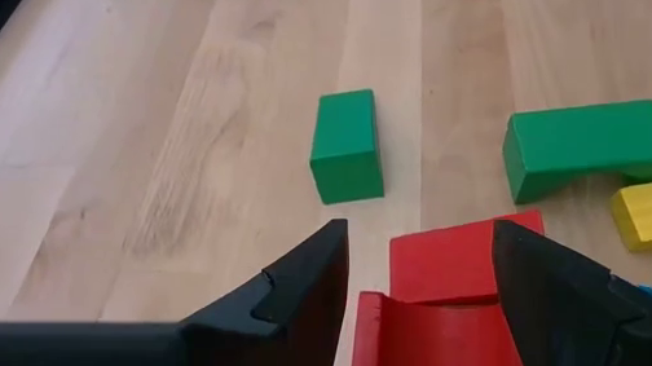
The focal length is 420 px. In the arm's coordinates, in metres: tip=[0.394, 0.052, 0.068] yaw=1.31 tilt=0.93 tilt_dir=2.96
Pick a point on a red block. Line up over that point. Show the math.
Red block: pixel (441, 273)
Where the gripper would land: (428, 308)
Error right in the image ≈ 0.006 m
Error up in the image ≈ 0.013 m
Image right, in the arm's axes = (cos(yaw), sin(yaw)) = (cos(1.31), sin(1.31)) = (0.258, 0.966)
Image up, in the arm's axes = (-sin(yaw), cos(yaw)) = (-0.966, 0.258)
Move = error right × image right + error up × image up = 0.006 × (0.258, 0.966) + 0.013 × (-0.966, 0.258) = (-0.011, 0.009) m
Goal = tip + move = (0.394, 0.052) + (-0.011, 0.009) = (0.383, 0.061) m
Distance to move = √((-0.011)² + 0.009²) = 0.014 m
Already lined up (within 0.02 m)? 0.014 < 0.02, so yes
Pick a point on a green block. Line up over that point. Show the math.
Green block: pixel (608, 137)
Where the gripper would land: (428, 308)
Error right in the image ≈ 0.076 m
Error up in the image ≈ 0.059 m
Image right, in the arm's axes = (cos(yaw), sin(yaw)) = (cos(1.31), sin(1.31)) = (0.258, 0.966)
Image up, in the arm's axes = (-sin(yaw), cos(yaw)) = (-0.966, 0.258)
Move = error right × image right + error up × image up = 0.076 × (0.258, 0.966) + 0.059 × (-0.966, 0.258) = (-0.037, 0.089) m
Goal = tip + move = (0.394, 0.052) + (-0.037, 0.089) = (0.357, 0.141) m
Distance to move = √((-0.037)² + 0.089²) = 0.096 m
Already lined up (within 0.02 m)? 0.096 ≥ 0.02, so no
